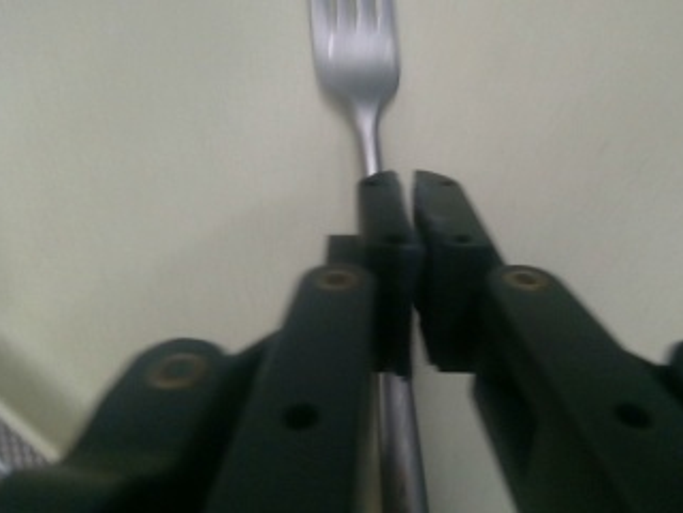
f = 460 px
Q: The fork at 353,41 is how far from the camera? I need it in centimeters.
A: 12.8 centimeters
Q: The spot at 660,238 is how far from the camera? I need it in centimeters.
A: 13.2 centimeters
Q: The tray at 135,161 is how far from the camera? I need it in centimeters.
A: 12.5 centimeters
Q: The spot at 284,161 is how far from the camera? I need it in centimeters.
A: 12.7 centimeters
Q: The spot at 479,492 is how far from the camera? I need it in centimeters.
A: 12.7 centimeters
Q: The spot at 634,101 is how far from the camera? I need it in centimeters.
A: 13.3 centimeters
